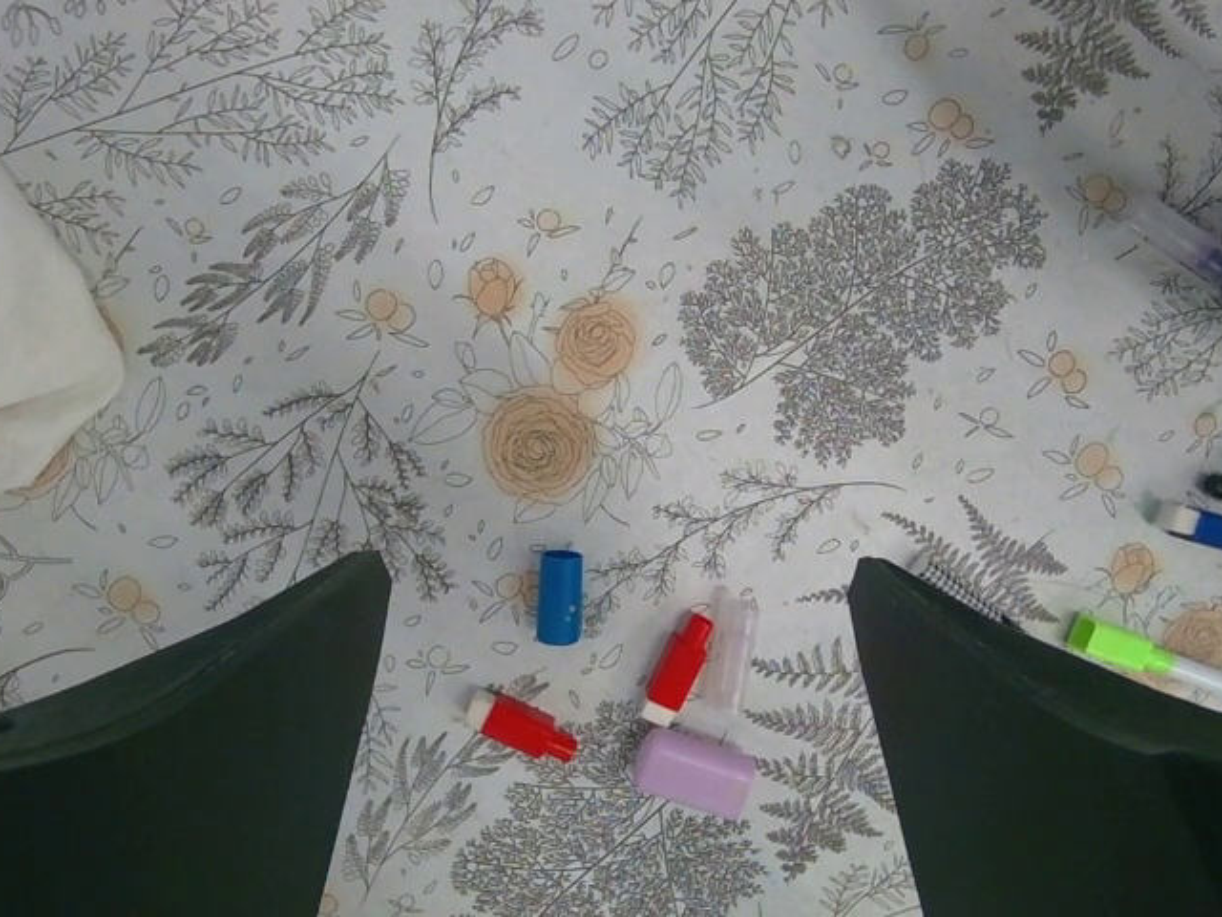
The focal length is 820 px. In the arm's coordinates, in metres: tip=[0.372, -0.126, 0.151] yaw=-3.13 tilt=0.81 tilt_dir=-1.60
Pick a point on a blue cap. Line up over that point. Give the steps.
Blue cap: pixel (560, 629)
Going straight down, the gripper lands at: (612, 493)
Offset right in the image ≈ -0.019 m
Offset up in the image ≈ -0.046 m
Image right, in the arm's axes = (cos(yaw), sin(yaw)) = (cos(-3.13), sin(-3.13)) = (-1.000, -0.012)
Image up, in the arm's axes = (-sin(yaw), cos(yaw)) = (0.012, -1.000)
Move = offset right · image right + offset up · image up = -0.019 · (-1.000, -0.012) + (-0.046) · (0.012, -1.000) = (0.018, 0.046) m
New position = tip + move = (0.372, -0.126) + (0.018, 0.046) = (0.390, -0.080) m
Distance to move = √(0.018² + 0.046²) = 0.049 m
Lined up before moving (within 0.02 m)? 0.049 ≥ 0.02, so no
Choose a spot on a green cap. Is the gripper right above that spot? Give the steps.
Green cap: pixel (1098, 635)
Going straight down, the gripper lands at: (612, 493)
Offset right in the image ≈ 0.171 m
Offset up in the image ≈ -0.050 m
Image right, in the arm's axes = (cos(yaw), sin(yaw)) = (cos(-3.13), sin(-3.13)) = (-1.000, -0.012)
Image up, in the arm's axes = (-sin(yaw), cos(yaw)) = (0.012, -1.000)
Move = offset right · image right + offset up · image up = 0.171 · (-1.000, -0.012) + (-0.050) · (0.012, -1.000) = (-0.172, 0.048) m
New position = tip + move = (0.372, -0.126) + (-0.172, 0.048) = (0.200, -0.078) m
Distance to move = √((-0.172)² + 0.048²) = 0.179 m
Lined up (within 0.02 m)? 0.179 ≥ 0.02, so no
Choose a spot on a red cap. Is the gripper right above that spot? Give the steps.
Red cap: pixel (503, 717)
Going straight down, the gripper lands at: (612, 493)
Offset right in the image ≈ -0.039 m
Offset up in the image ≈ -0.078 m
Image right, in the arm's axes = (cos(yaw), sin(yaw)) = (cos(-3.13), sin(-3.13)) = (-1.000, -0.012)
Image up, in the arm's axes = (-sin(yaw), cos(yaw)) = (0.012, -1.000)
Move = offset right · image right + offset up · image up = -0.039 · (-1.000, -0.012) + (-0.078) · (0.012, -1.000) = (0.038, 0.078) m
New position = tip + move = (0.372, -0.126) + (0.038, 0.078) = (0.410, -0.048) m
Distance to move = √(0.038² + 0.078²) = 0.087 m
Lined up (within 0.02 m)? 0.087 ≥ 0.02, so no
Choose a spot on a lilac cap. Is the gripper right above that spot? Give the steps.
Lilac cap: pixel (688, 772)
Going straight down, the gripper lands at: (612, 493)
Offset right in the image ≈ 0.026 m
Offset up in the image ≈ -0.095 m
Image right, in the arm's axes = (cos(yaw), sin(yaw)) = (cos(-3.13), sin(-3.13)) = (-1.000, -0.012)
Image up, in the arm's axes = (-sin(yaw), cos(yaw)) = (0.012, -1.000)
Move = offset right · image right + offset up · image up = 0.026 · (-1.000, -0.012) + (-0.095) · (0.012, -1.000) = (-0.027, 0.095) m
New position = tip + move = (0.372, -0.126) + (-0.027, 0.095) = (0.345, -0.031) m
Distance to move = √((-0.027)² + 0.095²) = 0.099 m
Lined up (within 0.02 m)? 0.099 ≥ 0.02, so no
